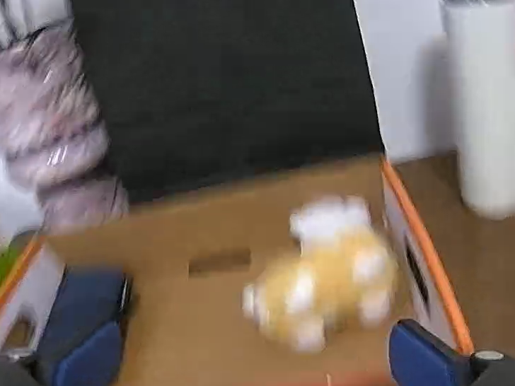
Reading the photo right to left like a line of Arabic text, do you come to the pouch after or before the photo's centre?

after

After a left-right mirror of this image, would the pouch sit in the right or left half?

right

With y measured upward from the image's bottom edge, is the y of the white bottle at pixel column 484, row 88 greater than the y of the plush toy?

yes

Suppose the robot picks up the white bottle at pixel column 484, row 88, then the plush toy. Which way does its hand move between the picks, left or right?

left

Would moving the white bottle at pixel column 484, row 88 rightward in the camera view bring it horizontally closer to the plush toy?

no

